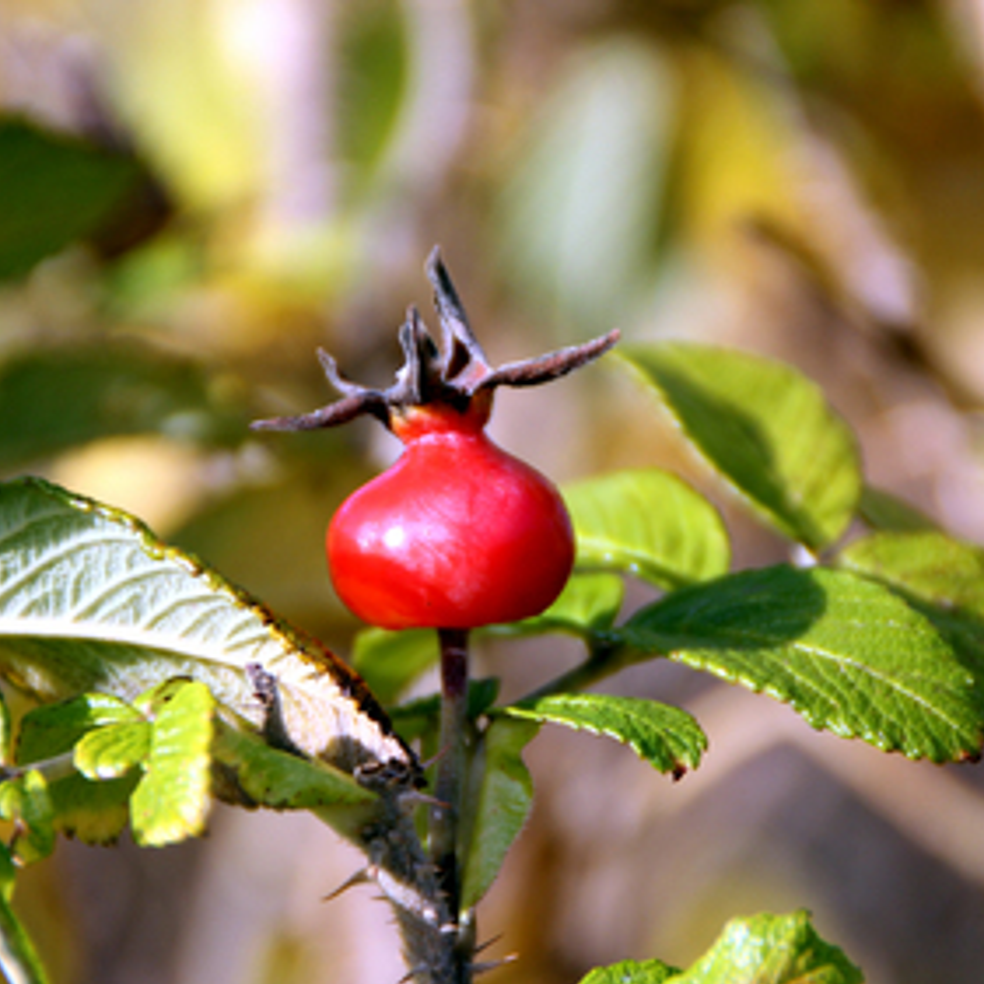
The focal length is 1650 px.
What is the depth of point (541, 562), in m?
0.15
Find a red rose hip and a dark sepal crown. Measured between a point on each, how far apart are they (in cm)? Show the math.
Red rose hip: pixel (446, 488), depth ≈ 15.4 cm
Dark sepal crown: pixel (439, 369), depth ≈ 15.8 cm
Gap across the image ≈ 1.2 cm
Depth gap = 15.8 - 15.4 = 0.4 cm
Total distance = √(gap across the image² + depth gap²) = √(1.2² + 0.4²) = 1.3 cm
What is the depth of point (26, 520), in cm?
15.6
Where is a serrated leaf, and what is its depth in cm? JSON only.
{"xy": [120, 614], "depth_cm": 15.4}
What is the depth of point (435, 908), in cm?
15.6
